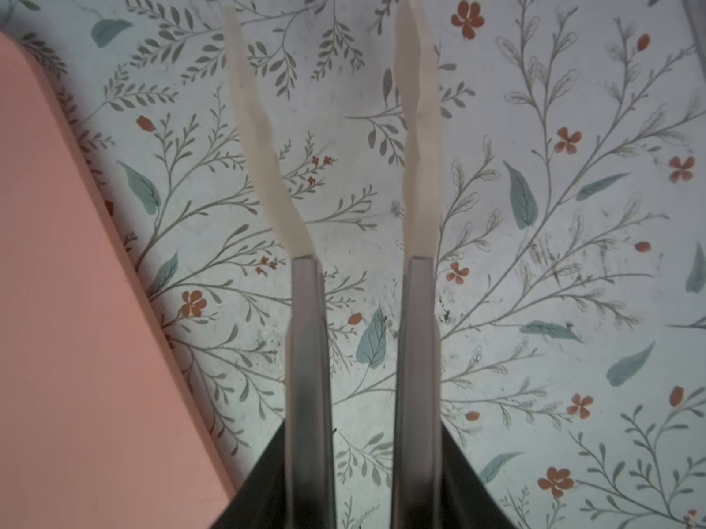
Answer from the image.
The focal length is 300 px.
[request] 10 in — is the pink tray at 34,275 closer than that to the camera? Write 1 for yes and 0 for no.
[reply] 1
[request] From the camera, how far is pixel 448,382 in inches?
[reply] 6.8 in
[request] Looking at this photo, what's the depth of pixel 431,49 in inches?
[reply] 5.9 in
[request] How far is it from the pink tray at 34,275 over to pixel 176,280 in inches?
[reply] 3.2 in
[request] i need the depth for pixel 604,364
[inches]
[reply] 6.5 in
